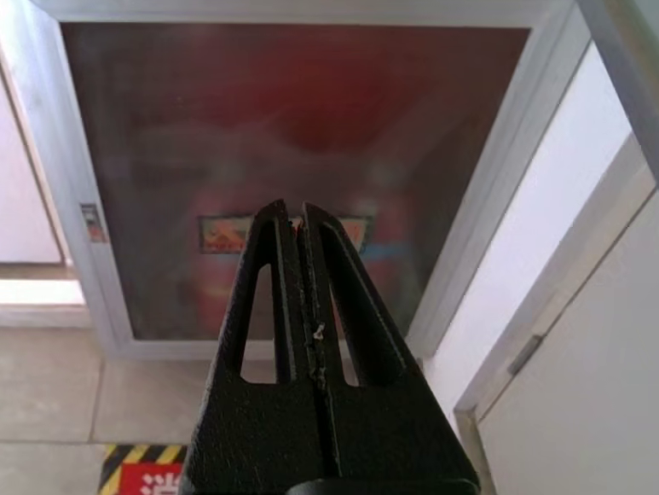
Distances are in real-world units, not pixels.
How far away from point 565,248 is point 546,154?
135 millimetres

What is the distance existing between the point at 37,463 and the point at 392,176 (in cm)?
93.0

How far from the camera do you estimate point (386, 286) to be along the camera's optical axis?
40.50 inches

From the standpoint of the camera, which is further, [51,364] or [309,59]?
[51,364]

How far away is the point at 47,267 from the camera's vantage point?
119.5 centimetres

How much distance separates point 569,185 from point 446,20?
27.0cm

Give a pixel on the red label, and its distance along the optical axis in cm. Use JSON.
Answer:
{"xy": [224, 234], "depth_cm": 88.0}

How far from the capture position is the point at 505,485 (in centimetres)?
99.2

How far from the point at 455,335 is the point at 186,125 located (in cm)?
67.4

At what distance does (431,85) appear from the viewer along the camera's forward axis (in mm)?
726

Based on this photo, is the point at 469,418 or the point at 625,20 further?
the point at 469,418

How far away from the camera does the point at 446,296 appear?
1070 mm

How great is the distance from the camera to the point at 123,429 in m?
1.164

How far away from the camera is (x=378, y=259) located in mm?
974

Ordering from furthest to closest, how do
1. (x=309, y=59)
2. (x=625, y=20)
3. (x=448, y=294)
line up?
(x=448, y=294)
(x=309, y=59)
(x=625, y=20)

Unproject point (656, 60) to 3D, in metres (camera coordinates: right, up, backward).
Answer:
(0.267, 0.155, -0.495)

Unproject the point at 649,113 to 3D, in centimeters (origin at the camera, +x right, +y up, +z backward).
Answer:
(24.6, 10.5, -46.6)

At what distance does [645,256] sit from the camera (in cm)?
67.5
